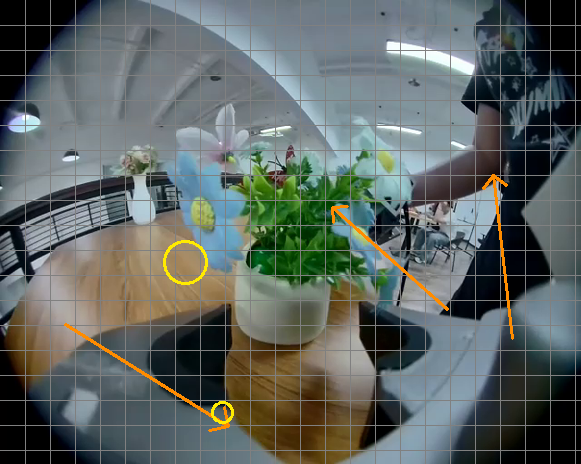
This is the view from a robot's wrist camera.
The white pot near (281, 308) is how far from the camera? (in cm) 10.3
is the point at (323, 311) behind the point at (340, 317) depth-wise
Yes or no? no
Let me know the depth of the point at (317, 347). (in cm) 11.2
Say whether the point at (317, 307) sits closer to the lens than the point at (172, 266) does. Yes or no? yes
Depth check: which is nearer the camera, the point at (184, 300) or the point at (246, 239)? point at (184, 300)
